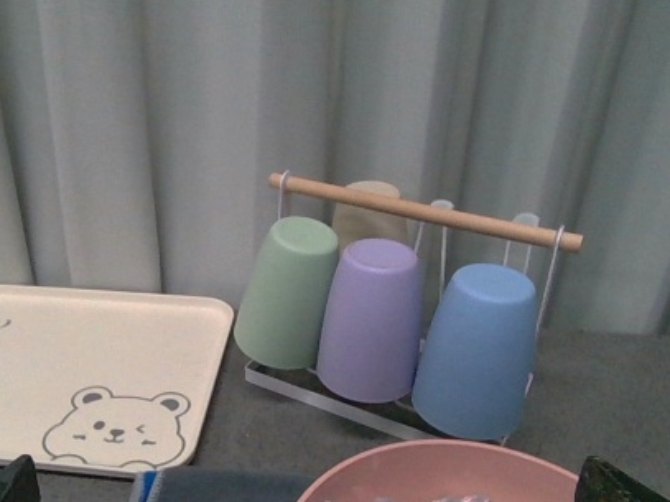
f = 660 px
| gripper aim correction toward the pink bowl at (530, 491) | Right: 0.16 metres, then down: 0.20 metres. |
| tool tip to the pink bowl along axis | 0.20 metres. |
